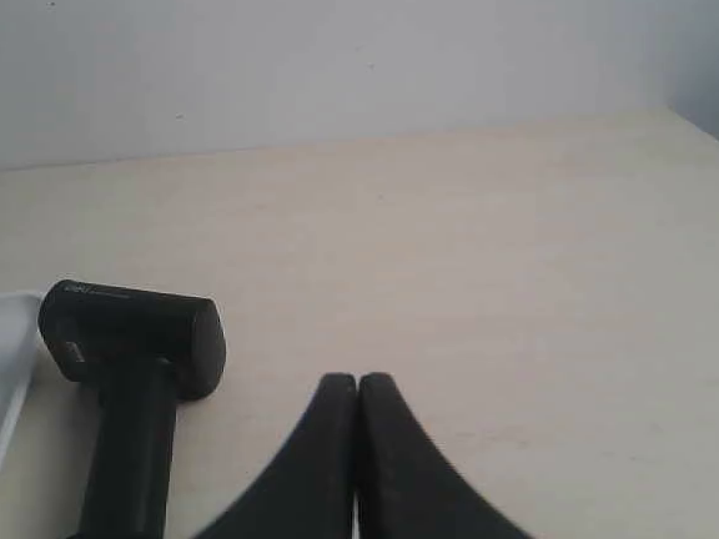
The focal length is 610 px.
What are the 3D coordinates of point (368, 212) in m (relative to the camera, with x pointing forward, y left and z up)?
(0.567, -0.009, 0.053)

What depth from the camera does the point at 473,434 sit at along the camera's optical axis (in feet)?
1.149

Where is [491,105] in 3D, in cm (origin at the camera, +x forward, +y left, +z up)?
(69.5, -14.9, 18.6)

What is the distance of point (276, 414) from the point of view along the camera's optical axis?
0.370 metres

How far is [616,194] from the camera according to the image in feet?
1.864

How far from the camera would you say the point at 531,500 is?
31.6 cm

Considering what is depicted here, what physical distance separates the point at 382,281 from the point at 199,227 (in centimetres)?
19.1

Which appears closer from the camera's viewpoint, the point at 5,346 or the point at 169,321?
the point at 169,321

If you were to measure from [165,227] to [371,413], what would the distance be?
0.501 meters

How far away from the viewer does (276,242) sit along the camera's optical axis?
53.4 cm

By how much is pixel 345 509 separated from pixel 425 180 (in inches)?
21.84

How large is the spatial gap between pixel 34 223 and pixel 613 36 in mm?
621

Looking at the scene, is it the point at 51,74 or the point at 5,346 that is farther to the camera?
the point at 51,74

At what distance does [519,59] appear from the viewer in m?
0.668

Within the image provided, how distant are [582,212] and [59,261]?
453mm

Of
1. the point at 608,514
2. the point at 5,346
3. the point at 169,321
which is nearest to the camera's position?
the point at 608,514

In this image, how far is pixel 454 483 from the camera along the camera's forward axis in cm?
8.1

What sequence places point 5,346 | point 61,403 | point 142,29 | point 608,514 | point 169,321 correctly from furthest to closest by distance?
1. point 142,29
2. point 5,346
3. point 61,403
4. point 169,321
5. point 608,514

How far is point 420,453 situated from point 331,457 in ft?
0.041

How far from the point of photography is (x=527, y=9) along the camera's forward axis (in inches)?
25.18

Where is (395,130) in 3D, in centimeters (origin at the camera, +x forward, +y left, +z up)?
(70.2, -4.1, 16.0)

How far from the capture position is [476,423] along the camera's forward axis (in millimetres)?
357
